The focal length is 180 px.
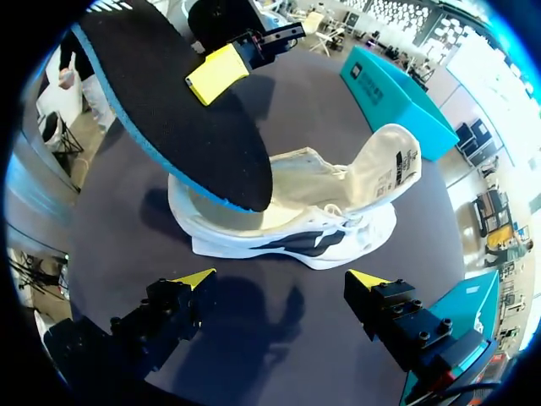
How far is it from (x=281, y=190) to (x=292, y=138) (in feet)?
0.497

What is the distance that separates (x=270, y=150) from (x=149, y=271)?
0.848ft

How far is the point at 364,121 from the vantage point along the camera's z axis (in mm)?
392

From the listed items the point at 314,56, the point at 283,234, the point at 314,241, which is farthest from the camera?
the point at 314,56

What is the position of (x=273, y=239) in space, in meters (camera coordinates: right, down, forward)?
(-0.008, 0.027, 0.148)

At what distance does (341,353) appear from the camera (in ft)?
0.598

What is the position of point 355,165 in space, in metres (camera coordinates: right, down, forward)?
(0.070, -0.041, 0.156)

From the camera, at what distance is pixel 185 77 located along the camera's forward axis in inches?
2.47

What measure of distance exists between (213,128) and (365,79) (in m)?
0.510

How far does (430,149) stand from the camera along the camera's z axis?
37.4 centimetres

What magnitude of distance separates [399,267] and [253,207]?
0.935ft

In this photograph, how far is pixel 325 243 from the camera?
0.591ft

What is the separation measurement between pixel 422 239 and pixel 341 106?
37.9 cm

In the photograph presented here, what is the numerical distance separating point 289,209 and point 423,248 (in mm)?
310

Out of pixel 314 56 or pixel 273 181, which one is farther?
pixel 314 56

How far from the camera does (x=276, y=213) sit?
8.14 inches

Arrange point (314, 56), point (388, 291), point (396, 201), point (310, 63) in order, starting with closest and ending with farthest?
point (388, 291) < point (396, 201) < point (310, 63) < point (314, 56)

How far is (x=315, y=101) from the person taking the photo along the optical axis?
372mm

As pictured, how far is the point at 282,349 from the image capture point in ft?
0.570

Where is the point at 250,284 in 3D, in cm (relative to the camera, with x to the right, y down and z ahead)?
(-3.9, 9.3, 20.0)

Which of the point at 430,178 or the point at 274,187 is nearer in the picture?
the point at 274,187

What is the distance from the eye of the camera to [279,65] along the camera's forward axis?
0.429m

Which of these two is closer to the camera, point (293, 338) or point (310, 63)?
point (293, 338)
